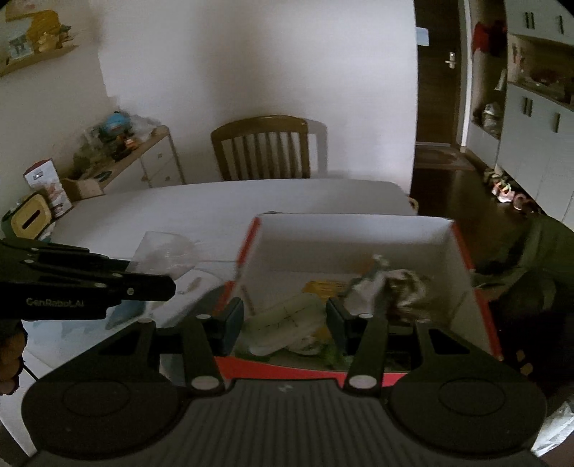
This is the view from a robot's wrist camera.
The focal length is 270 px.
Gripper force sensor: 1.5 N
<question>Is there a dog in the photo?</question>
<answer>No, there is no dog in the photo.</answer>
<question>Between the spot near (287,319) and point (472,260), what's closest to the camera?</question>
<answer>the spot near (287,319)</answer>
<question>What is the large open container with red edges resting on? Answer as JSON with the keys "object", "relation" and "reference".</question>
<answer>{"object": "large open container", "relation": "on", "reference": "table"}</answer>
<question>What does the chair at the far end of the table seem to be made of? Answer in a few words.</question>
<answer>Brown wood</answer>
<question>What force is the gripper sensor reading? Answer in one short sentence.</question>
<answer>The gripper force sensor reads 1.5 N.</answer>
<question>Estimate how far from the lens the box near (248,244) is. Round it.</question>
<answer>13 in</answer>
